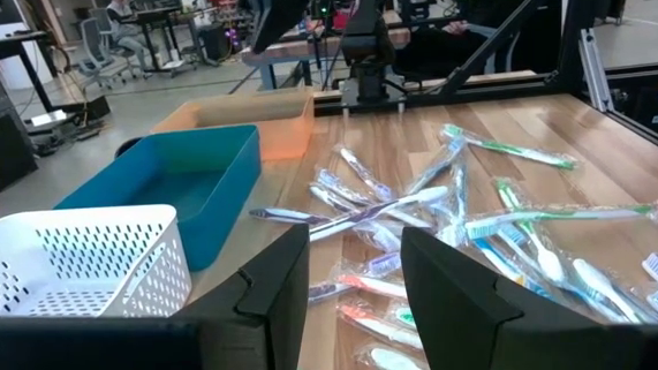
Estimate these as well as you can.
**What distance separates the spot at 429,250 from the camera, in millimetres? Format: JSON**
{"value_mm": 88}

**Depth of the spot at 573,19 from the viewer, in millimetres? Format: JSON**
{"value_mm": 647}

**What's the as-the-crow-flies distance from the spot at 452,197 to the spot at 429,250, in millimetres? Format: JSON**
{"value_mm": 356}

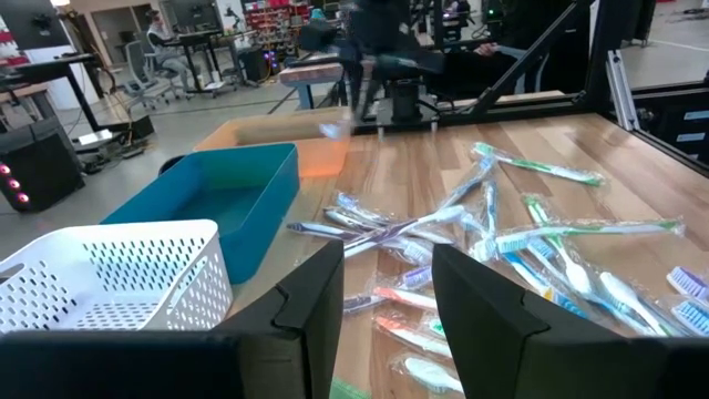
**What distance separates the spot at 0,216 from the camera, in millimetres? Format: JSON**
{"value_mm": 2729}

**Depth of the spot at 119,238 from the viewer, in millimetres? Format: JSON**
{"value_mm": 357}

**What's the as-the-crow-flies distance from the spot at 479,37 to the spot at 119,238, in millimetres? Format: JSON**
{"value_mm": 1923}

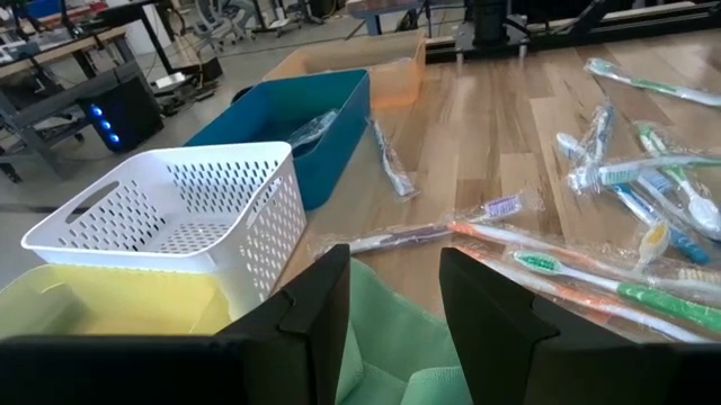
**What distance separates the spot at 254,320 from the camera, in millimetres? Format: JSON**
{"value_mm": 64}

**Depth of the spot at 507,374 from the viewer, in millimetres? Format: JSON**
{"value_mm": 67}

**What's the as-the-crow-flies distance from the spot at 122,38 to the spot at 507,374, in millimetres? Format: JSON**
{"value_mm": 4383}

